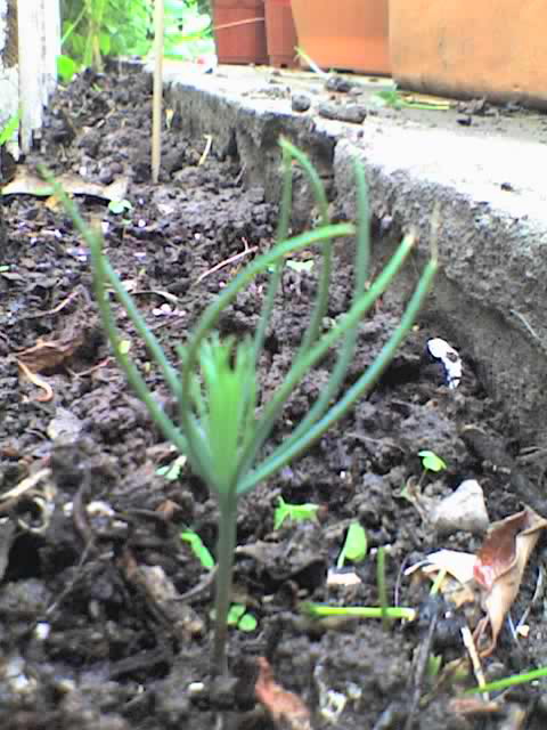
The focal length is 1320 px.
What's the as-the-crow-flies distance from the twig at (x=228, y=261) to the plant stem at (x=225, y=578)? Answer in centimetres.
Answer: 15.9 cm.
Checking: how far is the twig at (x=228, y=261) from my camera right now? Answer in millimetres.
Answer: 328 mm.
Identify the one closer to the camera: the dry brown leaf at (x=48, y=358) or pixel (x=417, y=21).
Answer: The dry brown leaf at (x=48, y=358).
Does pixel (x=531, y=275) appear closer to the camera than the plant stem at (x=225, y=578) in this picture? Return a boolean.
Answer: False
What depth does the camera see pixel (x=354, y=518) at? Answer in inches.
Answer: 8.9 in.
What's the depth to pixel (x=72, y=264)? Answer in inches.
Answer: 12.6 in.
